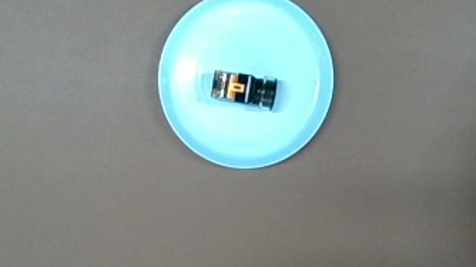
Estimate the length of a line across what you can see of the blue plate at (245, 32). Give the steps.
Physical span ≈ 18.5 cm
Edges: (158, 79), (332, 79)
Span in the image = 332 - 158 = 174 px
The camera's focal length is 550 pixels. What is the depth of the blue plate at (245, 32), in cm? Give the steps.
Distance from the camera = focal length × physical span / span in the image = 550 × 18.5 / 174 = 58.5 cm
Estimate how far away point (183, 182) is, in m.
0.621
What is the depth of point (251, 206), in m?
0.624
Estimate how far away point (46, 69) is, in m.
0.604
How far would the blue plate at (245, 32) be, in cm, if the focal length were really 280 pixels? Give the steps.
Distance from the camera = focal length × physical span / span in the image = 280 × 18.5 / 174 = 29.8 cm
